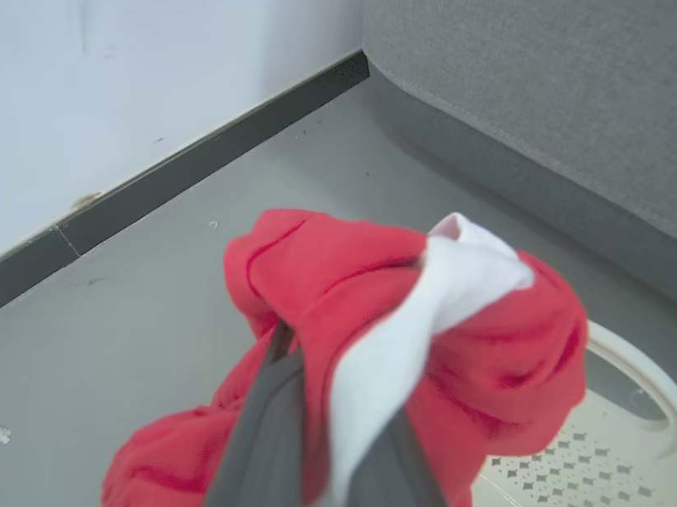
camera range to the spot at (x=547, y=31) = 24.5 cm
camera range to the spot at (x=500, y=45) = 26.9 cm
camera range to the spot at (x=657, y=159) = 23.9 cm
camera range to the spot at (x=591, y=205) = 28.5 cm
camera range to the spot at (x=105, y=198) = 36.6 cm
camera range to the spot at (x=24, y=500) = 27.4 cm
